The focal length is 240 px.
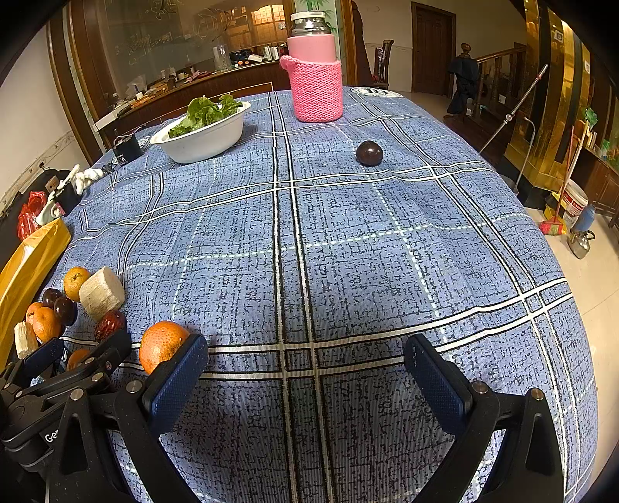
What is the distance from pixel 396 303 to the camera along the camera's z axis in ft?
0.417

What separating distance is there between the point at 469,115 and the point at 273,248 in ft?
10.833

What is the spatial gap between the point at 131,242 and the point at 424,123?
0.413 meters

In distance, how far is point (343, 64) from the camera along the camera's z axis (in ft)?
2.831

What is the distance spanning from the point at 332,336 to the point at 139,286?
0.493ft

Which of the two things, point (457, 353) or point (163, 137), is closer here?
point (457, 353)

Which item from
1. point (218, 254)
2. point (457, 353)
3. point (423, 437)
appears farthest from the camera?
point (218, 254)

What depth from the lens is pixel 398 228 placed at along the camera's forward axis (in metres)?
0.161

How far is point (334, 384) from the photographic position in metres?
0.104

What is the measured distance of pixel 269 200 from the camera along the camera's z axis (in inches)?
7.88

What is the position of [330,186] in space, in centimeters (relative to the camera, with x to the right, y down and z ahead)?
(2.2, -7.2, 20.3)

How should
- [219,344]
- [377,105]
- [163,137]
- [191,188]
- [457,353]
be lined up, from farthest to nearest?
[377,105], [163,137], [191,188], [219,344], [457,353]

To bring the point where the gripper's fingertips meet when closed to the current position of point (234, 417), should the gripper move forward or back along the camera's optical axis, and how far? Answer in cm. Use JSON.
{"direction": "back", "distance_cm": 3.2}

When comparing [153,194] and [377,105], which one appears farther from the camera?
[377,105]

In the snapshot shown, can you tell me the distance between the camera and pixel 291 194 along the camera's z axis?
0.660ft

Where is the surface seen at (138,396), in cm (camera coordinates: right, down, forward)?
(-5.3, 4.1, 5.3)

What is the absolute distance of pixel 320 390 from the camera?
0.103 meters

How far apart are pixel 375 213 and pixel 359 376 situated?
0.396ft

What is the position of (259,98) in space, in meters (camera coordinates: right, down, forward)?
(-0.106, -0.390, 0.439)

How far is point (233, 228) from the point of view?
0.184 m

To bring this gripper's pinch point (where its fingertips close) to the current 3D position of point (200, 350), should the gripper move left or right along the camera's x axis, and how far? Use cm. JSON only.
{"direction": "left", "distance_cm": 5.0}

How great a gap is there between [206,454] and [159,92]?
1451mm

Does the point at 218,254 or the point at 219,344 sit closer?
the point at 219,344

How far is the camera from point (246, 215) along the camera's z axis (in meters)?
0.190

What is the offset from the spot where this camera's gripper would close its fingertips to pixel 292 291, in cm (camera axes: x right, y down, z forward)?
(-0.9, -2.2, 1.2)

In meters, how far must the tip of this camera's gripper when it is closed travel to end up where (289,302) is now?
0.020

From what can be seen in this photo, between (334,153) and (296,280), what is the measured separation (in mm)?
168
